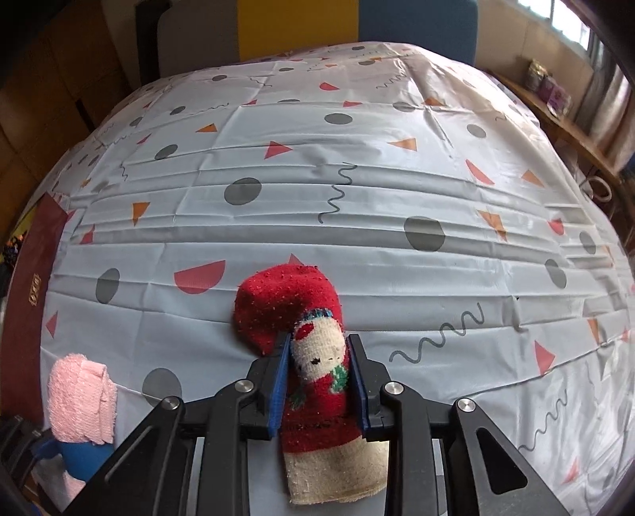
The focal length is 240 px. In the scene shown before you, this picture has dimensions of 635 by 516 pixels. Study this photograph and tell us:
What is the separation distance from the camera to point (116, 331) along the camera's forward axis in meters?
0.124

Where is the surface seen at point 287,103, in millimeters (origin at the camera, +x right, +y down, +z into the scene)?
(-36, -220, 250)

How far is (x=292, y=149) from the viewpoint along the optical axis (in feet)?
0.651

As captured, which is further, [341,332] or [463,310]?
[463,310]

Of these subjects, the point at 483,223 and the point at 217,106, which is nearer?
the point at 483,223

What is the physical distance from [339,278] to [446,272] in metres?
0.070

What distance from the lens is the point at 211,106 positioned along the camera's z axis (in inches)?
11.29

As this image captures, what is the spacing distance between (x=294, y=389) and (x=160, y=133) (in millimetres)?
357

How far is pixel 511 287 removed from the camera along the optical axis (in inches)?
5.20

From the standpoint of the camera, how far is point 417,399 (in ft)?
0.238

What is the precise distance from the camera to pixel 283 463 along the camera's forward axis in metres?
0.095

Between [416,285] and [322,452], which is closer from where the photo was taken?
[322,452]

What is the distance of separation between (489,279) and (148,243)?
9.86 inches

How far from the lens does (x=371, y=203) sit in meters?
0.165

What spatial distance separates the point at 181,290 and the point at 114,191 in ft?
0.601

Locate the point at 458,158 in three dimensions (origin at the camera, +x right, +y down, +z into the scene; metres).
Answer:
(0.143, -0.119, 0.192)

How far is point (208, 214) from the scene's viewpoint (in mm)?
166

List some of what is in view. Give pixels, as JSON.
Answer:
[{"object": "pink sock", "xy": [79, 397]}, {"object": "wooden shelf", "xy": [572, 131]}]
